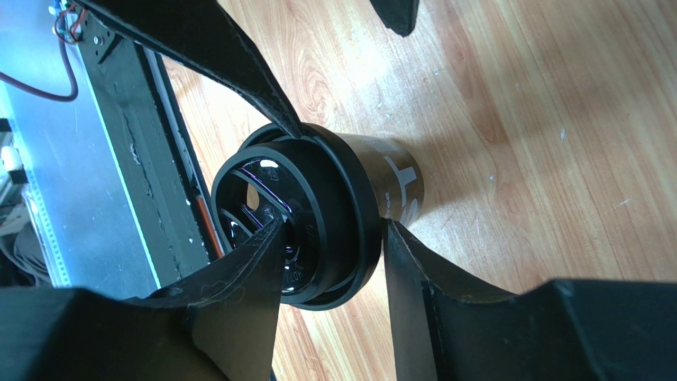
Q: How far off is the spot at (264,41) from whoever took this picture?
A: 0.271m.
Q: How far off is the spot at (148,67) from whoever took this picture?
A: 0.376m.
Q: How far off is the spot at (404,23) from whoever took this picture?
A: 0.139m.
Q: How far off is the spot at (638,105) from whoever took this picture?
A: 0.152m.
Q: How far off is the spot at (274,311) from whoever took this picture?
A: 0.120m.
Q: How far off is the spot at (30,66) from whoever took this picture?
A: 0.576m.
